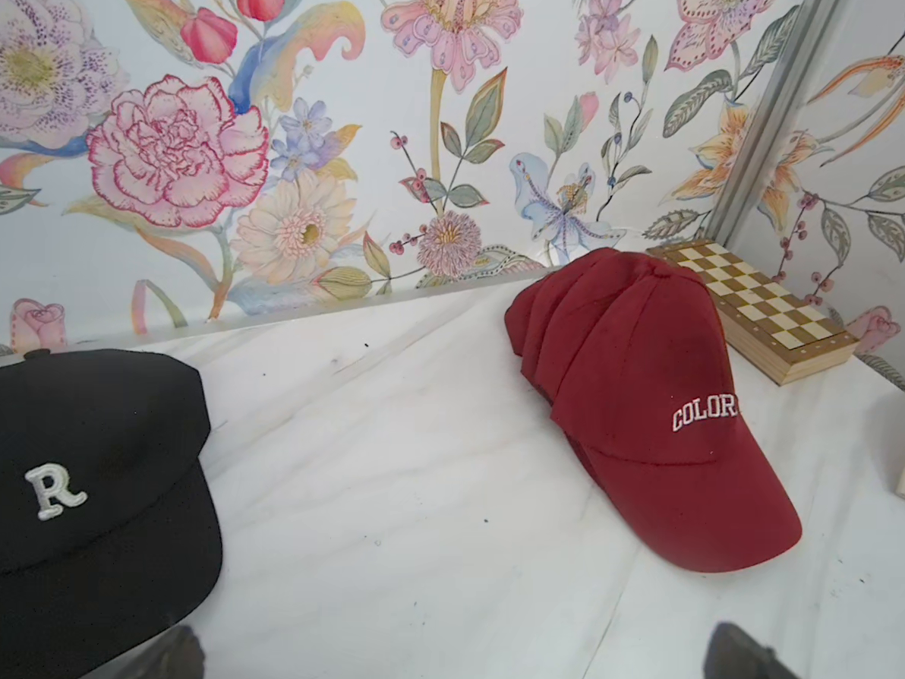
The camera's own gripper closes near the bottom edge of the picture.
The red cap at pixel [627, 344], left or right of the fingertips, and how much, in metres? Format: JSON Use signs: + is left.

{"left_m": -0.14}

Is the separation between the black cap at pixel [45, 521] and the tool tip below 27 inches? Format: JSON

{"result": true}

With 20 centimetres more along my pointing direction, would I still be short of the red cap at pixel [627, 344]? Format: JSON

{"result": true}

